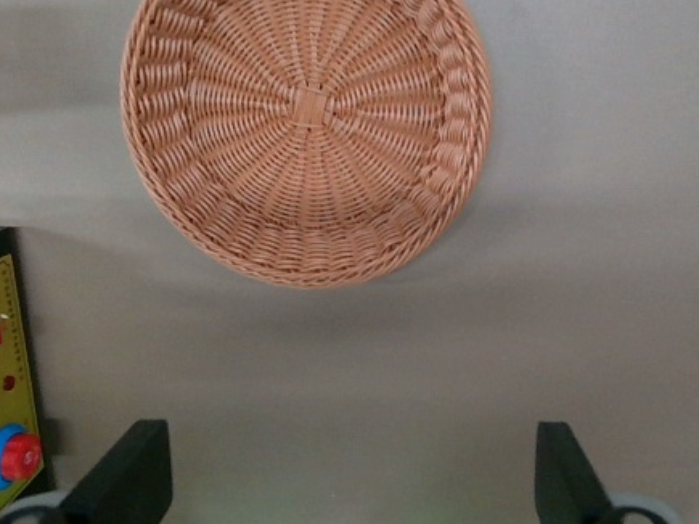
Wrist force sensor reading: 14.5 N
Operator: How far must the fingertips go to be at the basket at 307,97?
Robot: approx. 16.1 inches
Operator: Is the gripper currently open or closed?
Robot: The gripper is open.
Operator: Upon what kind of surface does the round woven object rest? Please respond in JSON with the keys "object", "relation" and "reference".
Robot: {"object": "round woven object", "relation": "on", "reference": "plain grey surface"}
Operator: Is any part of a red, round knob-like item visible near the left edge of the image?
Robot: Yes, it is.
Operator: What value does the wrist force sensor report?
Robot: 14.5 N
